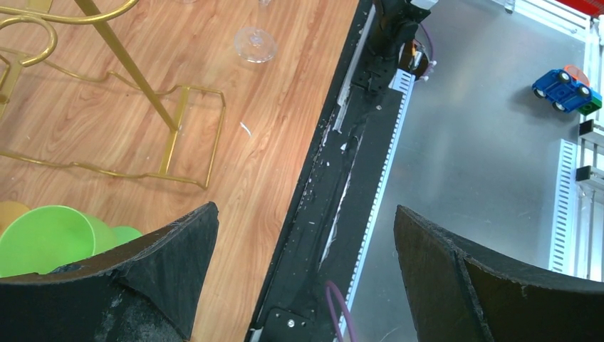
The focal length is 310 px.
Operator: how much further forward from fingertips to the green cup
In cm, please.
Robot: 7.6 centimeters in the pointing direction.
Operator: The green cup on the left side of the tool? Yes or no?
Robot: Yes
